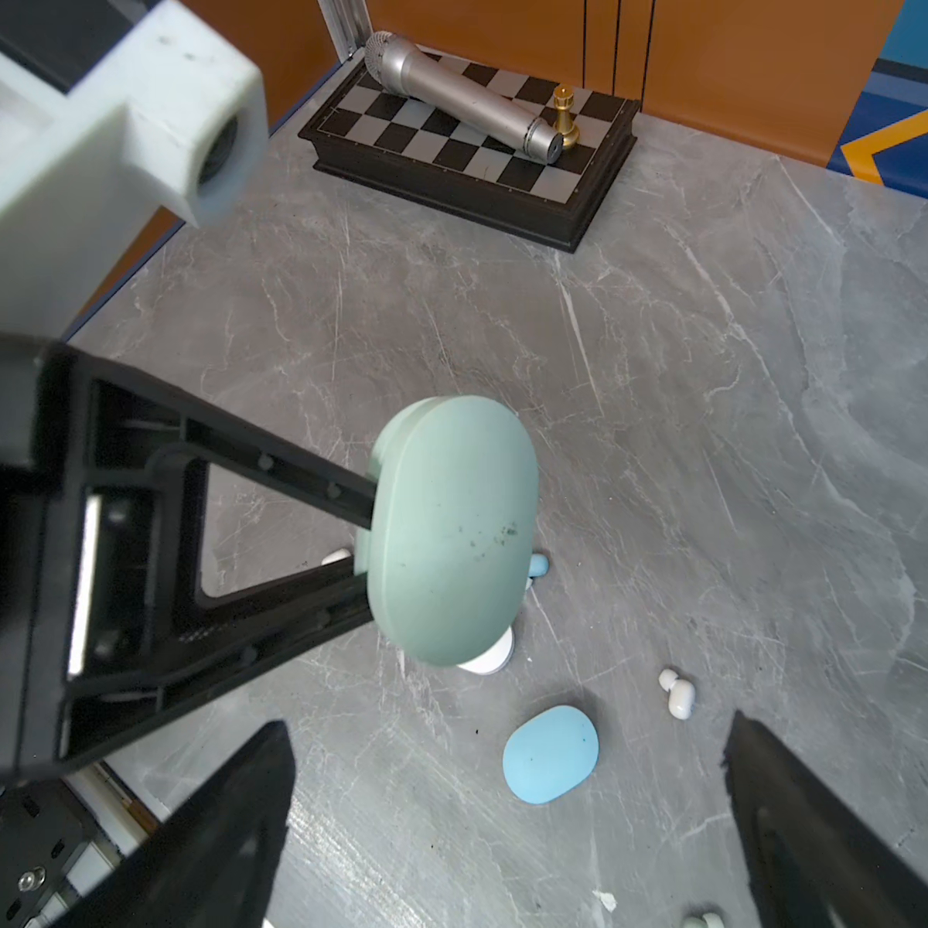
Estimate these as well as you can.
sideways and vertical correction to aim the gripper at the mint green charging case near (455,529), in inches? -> The move is 0.5 inches left and 0.8 inches up.
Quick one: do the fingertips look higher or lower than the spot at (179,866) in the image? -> In the image, the fingertips appear higher than the spot at (179,866).
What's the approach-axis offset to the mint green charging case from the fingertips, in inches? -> Approximately 1.4 inches.
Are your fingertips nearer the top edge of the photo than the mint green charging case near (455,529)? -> No.
